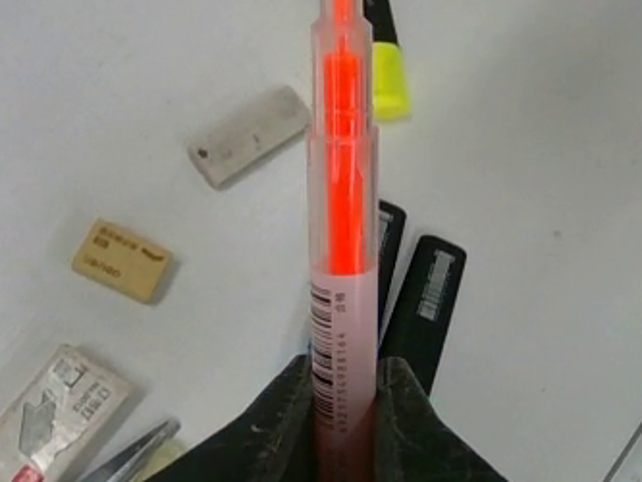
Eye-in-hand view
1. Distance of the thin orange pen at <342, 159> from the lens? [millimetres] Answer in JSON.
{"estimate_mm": 100}
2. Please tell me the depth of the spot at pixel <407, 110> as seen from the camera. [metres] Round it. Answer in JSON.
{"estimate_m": 0.35}
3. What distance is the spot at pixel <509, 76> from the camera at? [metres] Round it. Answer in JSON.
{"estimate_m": 0.38}
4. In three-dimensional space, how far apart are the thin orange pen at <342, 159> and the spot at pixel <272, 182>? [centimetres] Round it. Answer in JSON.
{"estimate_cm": 24}
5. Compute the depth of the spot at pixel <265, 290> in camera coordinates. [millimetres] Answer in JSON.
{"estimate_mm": 323}
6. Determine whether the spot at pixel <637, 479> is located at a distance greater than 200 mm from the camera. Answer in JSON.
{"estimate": true}
